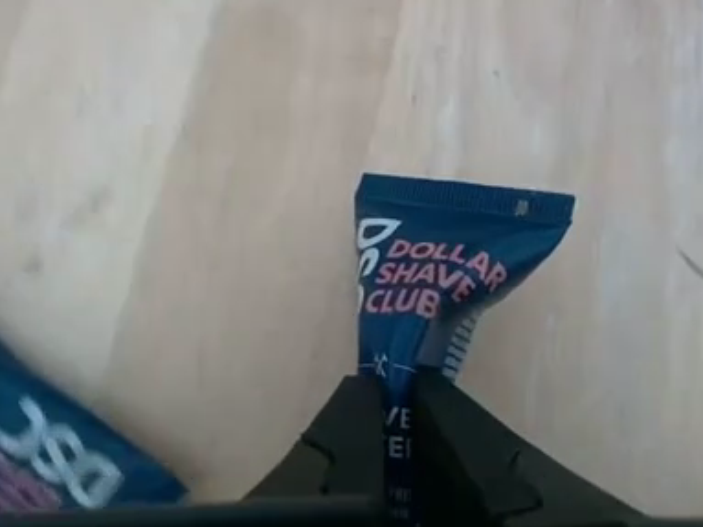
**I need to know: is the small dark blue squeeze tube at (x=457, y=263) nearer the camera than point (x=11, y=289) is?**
Yes.

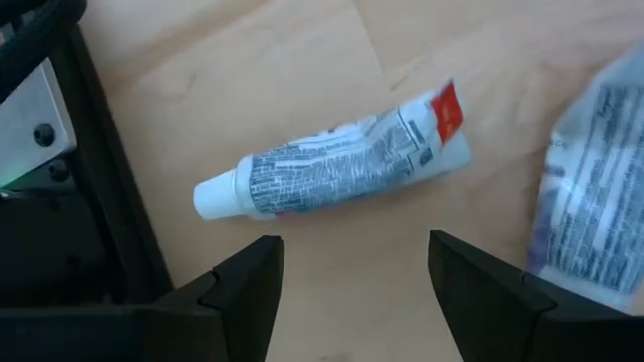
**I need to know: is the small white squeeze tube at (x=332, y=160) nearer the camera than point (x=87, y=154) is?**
Yes.

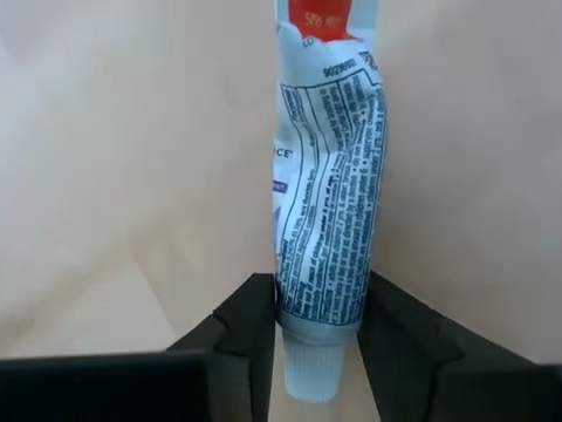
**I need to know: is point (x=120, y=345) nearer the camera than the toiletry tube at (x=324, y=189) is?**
No.

